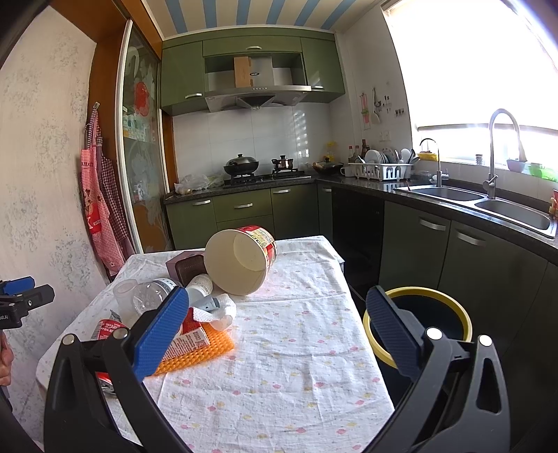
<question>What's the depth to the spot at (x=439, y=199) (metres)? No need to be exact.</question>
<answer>Its depth is about 0.65 m.</answer>
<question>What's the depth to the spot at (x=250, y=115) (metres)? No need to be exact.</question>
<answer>Its depth is about 1.97 m.</answer>
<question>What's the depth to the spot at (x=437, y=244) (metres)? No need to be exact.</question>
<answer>Its depth is about 0.62 m.</answer>
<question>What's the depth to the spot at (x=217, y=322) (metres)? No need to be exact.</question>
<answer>Its depth is about 0.28 m.</answer>
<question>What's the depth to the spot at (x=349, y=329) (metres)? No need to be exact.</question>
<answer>Its depth is about 0.28 m.</answer>
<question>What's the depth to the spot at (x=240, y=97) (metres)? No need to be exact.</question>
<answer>Its depth is about 1.61 m.</answer>
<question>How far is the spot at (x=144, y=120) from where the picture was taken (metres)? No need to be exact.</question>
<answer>I'd say 1.21 m.</answer>
